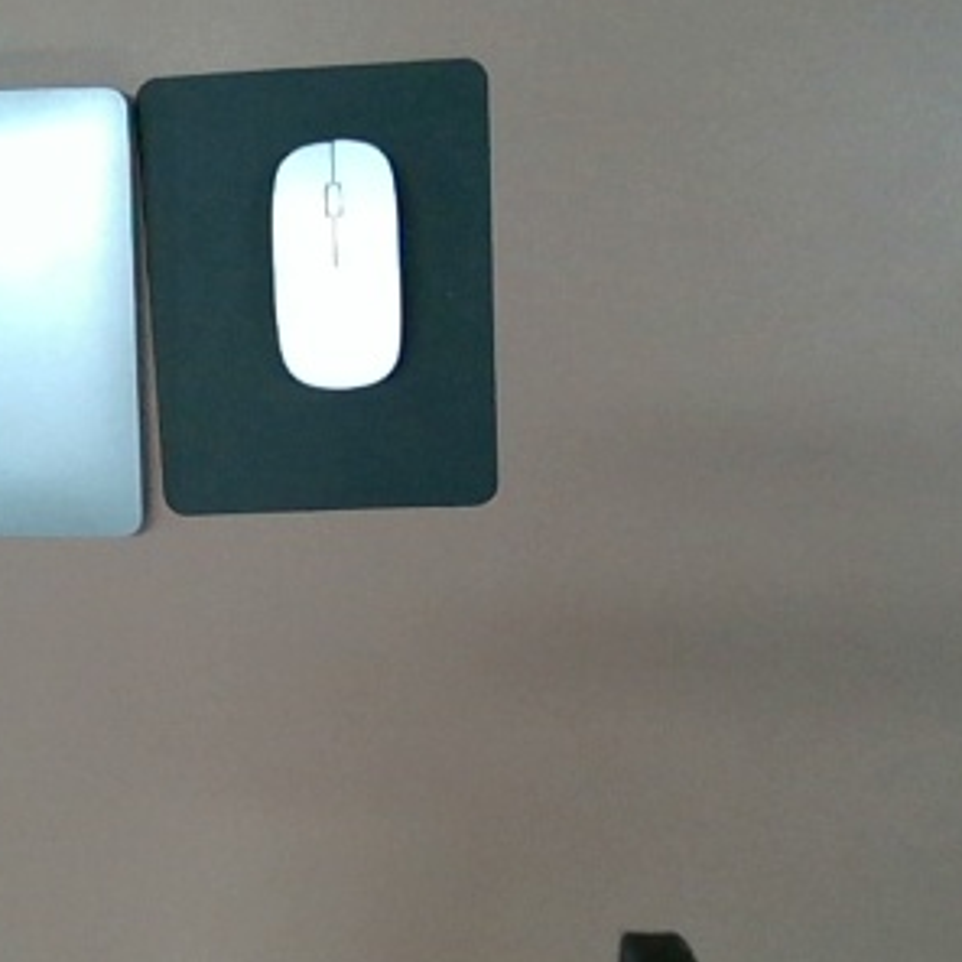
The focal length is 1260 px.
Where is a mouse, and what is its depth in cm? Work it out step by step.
Pixel: (333, 190)
Edges: (338, 141), (338, 388)
Size in the image = 388 - 141 = 247 px
Actual size ≈ 11.3 cm
Depth = focal length * actual size / size in the image = 1260 * 11.3 / 247 = 57.6 cm
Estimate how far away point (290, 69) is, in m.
0.58
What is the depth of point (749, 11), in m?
0.57
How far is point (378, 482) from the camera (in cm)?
61.7
